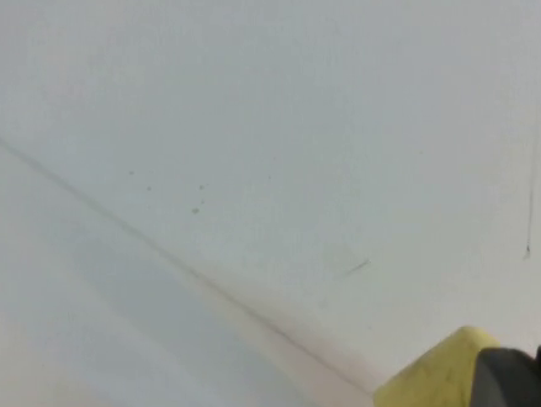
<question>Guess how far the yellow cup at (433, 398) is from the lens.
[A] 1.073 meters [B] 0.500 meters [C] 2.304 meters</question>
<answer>B</answer>
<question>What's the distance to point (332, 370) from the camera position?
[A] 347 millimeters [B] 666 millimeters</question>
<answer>B</answer>
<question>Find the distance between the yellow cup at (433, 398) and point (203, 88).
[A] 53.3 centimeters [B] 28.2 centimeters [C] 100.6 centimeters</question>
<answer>B</answer>
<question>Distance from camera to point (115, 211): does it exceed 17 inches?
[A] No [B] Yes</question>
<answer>B</answer>
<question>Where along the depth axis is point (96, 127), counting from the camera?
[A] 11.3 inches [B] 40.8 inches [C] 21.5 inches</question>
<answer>C</answer>
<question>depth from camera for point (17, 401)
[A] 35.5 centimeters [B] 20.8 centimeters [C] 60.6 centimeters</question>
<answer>A</answer>
